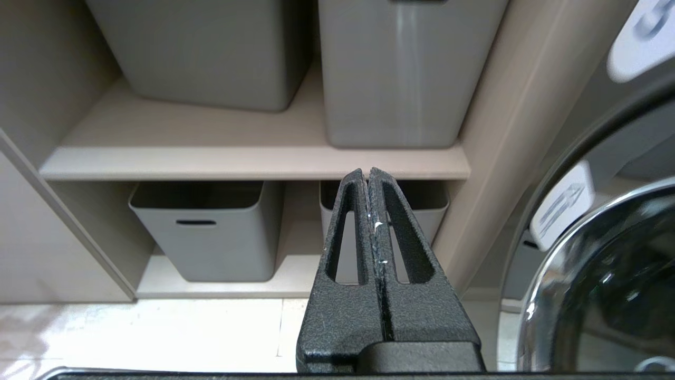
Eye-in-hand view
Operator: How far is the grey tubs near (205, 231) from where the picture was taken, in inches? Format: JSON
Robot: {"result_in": 28.1}
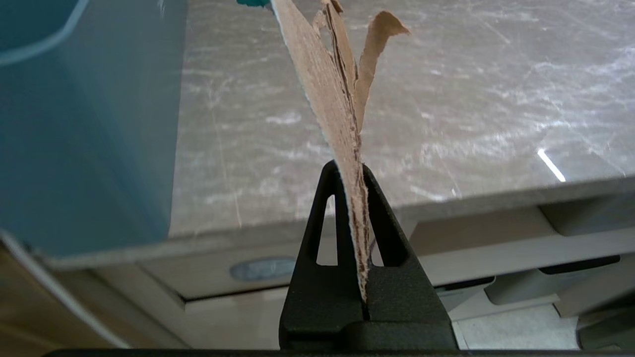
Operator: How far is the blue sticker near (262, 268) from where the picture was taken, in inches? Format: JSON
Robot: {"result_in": 18.9}
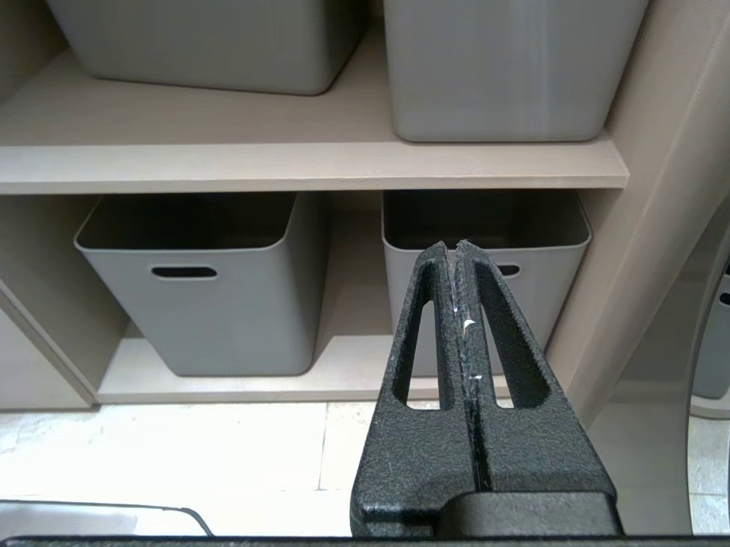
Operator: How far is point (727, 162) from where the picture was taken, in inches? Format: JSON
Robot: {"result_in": 15.8}
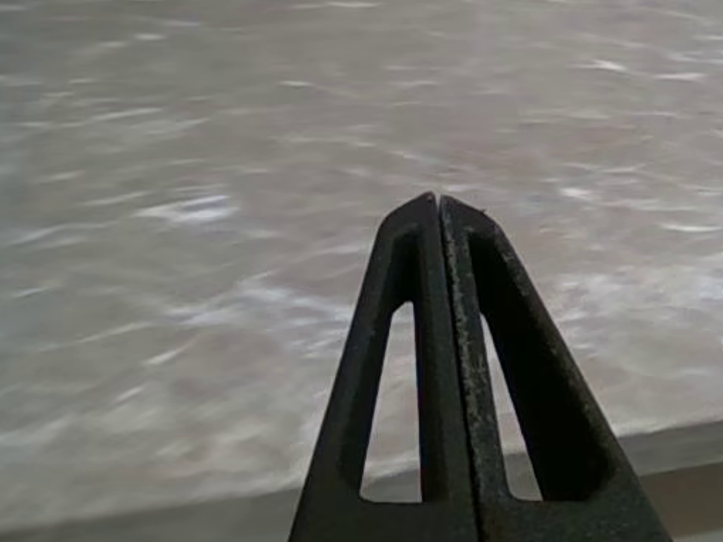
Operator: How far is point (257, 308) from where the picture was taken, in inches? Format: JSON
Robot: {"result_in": 14.9}
